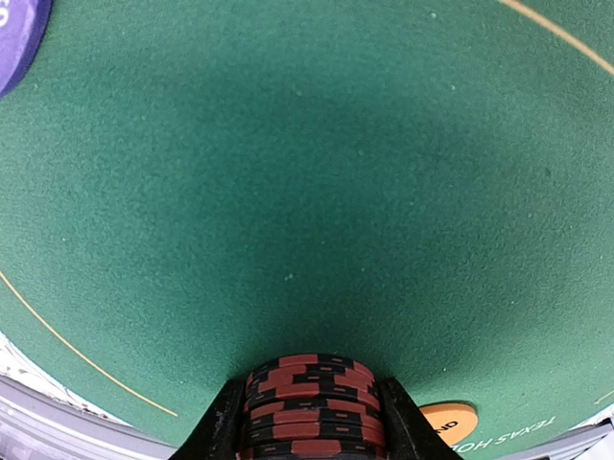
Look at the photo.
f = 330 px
At what distance from the camera does the black-and-red striped chip seen at (322, 416) appear?
Answer: Roughly 2.6 inches.
